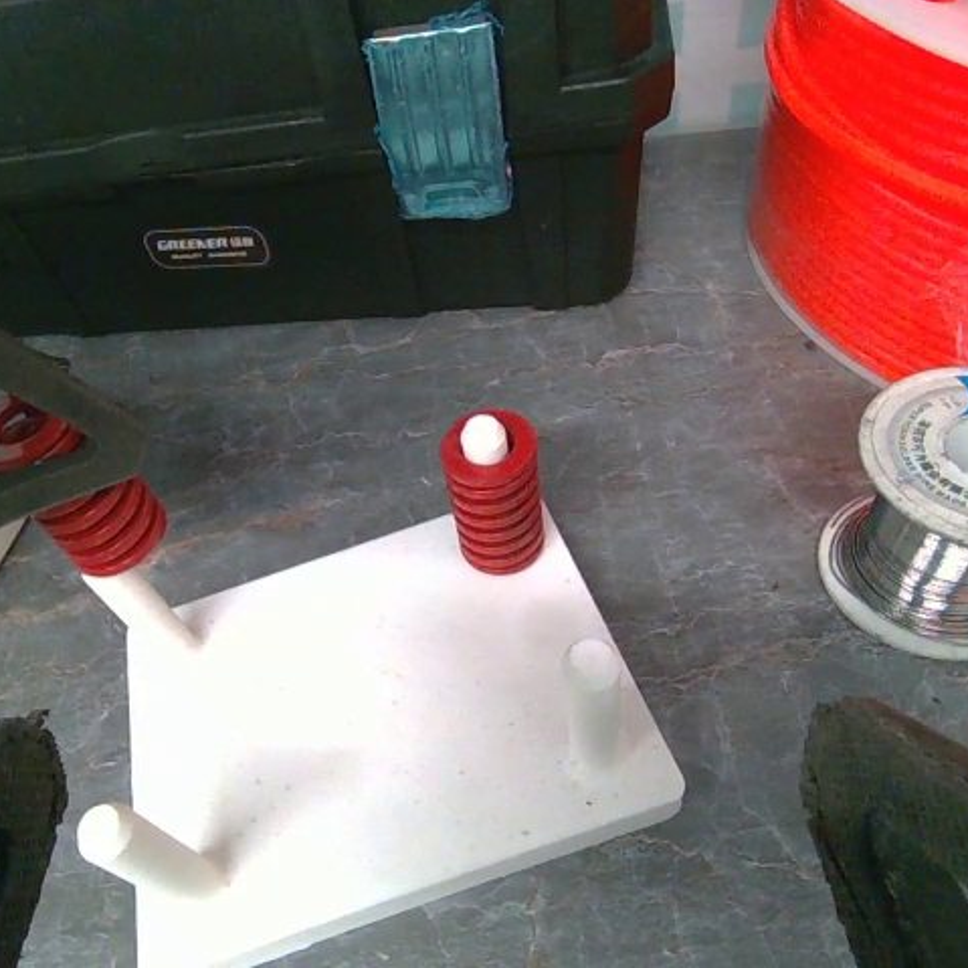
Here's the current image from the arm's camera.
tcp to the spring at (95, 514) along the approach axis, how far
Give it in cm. Roughly 10.4 centimeters
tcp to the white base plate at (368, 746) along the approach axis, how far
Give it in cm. Roughly 10.6 centimeters
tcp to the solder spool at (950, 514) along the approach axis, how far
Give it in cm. Roughly 10.6 centimeters
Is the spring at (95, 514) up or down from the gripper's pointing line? Down
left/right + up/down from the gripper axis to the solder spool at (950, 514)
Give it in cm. Right by 13.8 centimeters, down by 2.5 centimeters
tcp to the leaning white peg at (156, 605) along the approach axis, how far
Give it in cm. Roughly 13.1 centimeters
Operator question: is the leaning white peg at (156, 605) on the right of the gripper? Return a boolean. False
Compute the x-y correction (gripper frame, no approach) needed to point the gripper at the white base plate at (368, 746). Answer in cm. Left by 1.3 centimeters, down by 10.8 centimeters
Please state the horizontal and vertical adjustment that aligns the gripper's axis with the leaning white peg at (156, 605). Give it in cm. Left by 8.1 centimeters, down by 7.4 centimeters
